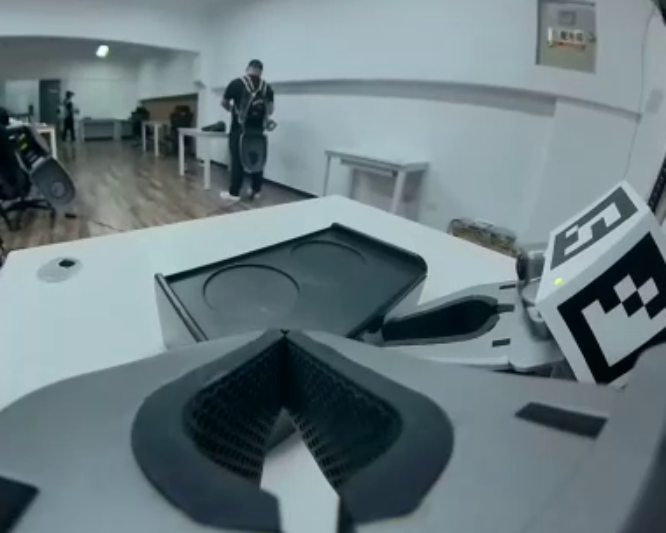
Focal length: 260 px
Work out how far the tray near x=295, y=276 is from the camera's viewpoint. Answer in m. Looking through the camera, the tray near x=295, y=276 is about 0.26 metres away.
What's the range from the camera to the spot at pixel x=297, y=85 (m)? The z-distance from the camera to the spot at pixel x=297, y=85 is 2.72 metres.
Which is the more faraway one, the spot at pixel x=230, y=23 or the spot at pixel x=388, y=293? Checking the spot at pixel x=230, y=23 against the spot at pixel x=388, y=293, the farther from the camera turns out to be the spot at pixel x=230, y=23.
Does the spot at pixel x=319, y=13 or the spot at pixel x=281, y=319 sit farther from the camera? When the spot at pixel x=319, y=13 and the spot at pixel x=281, y=319 are compared by camera distance, the farther is the spot at pixel x=319, y=13.
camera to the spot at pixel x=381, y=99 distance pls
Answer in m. In camera coordinates, the spot at pixel x=381, y=99 has a depth of 2.29 metres.
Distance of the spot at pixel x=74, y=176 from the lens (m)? The range from the camera to the spot at pixel x=74, y=176 is 2.49 metres.
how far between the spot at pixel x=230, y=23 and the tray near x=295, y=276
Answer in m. The straight-line distance between the spot at pixel x=230, y=23 and the tray near x=295, y=276 is 4.69 metres.
